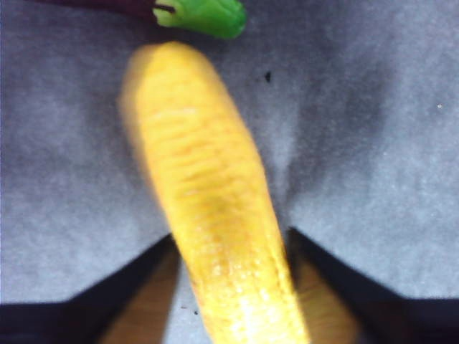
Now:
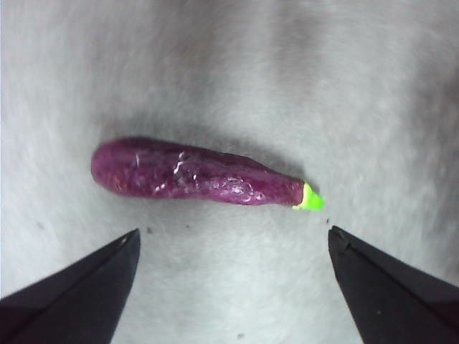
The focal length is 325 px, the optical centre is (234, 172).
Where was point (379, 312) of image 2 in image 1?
on the gripper
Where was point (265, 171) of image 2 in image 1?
out of view
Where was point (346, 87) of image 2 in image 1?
out of view
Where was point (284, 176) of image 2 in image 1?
out of view
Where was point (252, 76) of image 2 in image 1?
out of view
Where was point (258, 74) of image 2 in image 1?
out of view
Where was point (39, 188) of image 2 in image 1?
out of view
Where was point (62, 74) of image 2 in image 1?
out of view
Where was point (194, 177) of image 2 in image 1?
out of view
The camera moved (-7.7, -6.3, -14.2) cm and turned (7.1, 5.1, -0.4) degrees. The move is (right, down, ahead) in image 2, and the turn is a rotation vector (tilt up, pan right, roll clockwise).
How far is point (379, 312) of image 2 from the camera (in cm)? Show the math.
Match in image 1: it moves with the camera, so can't triangulate
Depth by eye ≈ 9.7 cm
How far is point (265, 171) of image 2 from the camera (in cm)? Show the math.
Match in image 1: out of view, so can't triangulate
Depth by eye ≈ 23.3 cm
